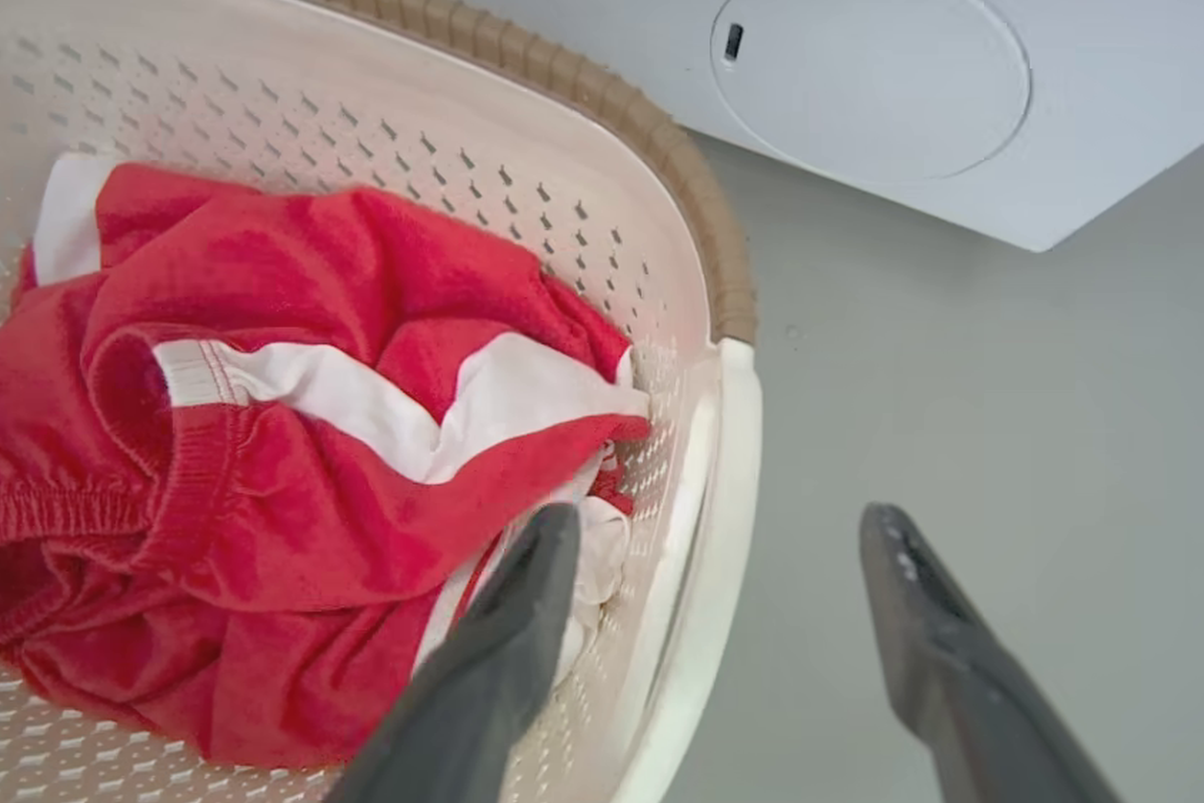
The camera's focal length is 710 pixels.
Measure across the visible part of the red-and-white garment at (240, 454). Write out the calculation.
True size ≈ 19.6 cm
Opposite edges: (147, 726), (329, 197)
Size in pixels = √((329 − 147)² + (726 − 197)²) = 559 px
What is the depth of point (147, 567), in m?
0.232
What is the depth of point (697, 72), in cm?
30.0
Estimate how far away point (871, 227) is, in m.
0.368
